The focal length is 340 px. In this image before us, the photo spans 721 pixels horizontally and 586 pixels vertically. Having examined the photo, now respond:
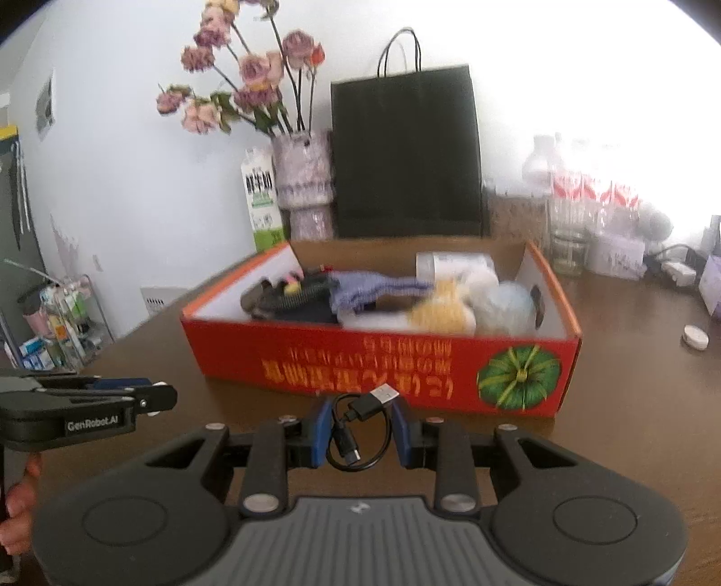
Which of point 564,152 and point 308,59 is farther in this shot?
point 564,152

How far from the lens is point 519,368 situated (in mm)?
202

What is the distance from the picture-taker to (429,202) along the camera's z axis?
52.0 centimetres

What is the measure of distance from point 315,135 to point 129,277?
108.8 centimetres

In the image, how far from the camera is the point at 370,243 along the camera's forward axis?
0.42 meters

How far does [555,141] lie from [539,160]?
5.2 cm

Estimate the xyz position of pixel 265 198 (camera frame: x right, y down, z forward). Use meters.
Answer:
(-0.202, -0.265, 0.645)

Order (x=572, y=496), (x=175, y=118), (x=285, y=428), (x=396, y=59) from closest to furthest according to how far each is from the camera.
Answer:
(x=572, y=496) → (x=285, y=428) → (x=396, y=59) → (x=175, y=118)

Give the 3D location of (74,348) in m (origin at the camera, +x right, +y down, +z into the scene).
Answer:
(-1.508, 0.121, 1.272)

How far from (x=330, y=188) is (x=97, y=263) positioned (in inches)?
53.52

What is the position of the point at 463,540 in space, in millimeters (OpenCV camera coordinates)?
(17, 35, 45)

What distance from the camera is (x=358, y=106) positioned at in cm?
48.6

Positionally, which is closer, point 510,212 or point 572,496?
point 572,496

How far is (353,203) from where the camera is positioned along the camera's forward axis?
22.49 inches

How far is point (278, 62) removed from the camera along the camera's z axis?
41.0cm

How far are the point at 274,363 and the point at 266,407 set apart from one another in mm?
39

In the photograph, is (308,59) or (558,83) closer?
(308,59)

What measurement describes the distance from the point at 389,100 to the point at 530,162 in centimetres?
27.9

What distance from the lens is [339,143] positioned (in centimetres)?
52.5

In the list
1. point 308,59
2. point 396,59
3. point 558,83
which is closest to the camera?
point 308,59

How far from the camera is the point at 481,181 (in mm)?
471

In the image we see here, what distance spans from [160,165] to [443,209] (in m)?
0.88

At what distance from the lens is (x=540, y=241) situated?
484mm
